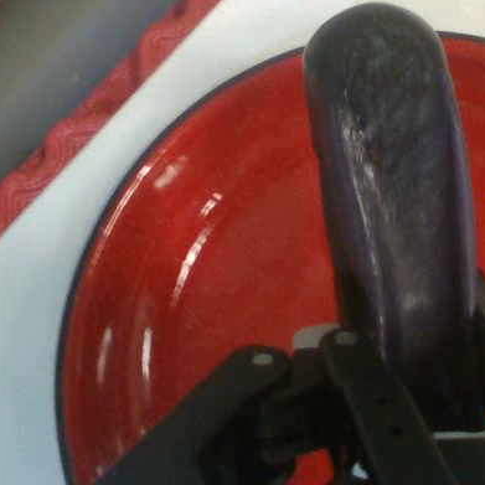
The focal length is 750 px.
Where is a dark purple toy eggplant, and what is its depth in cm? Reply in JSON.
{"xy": [388, 140], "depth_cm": 16.0}
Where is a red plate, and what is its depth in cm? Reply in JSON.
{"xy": [206, 262], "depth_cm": 29.6}
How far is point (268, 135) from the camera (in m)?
0.296
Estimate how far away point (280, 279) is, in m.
0.295
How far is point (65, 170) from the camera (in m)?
0.312
